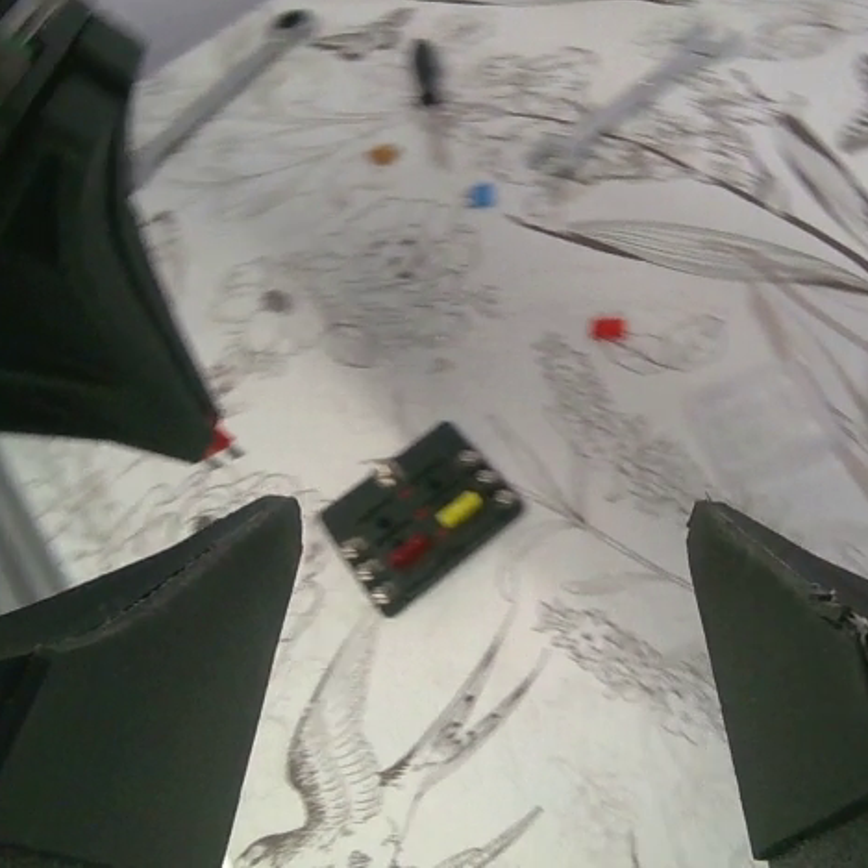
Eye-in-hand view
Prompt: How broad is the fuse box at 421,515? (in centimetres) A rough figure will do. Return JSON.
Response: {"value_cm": 9}

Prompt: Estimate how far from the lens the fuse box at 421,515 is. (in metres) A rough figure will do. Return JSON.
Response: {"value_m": 0.35}

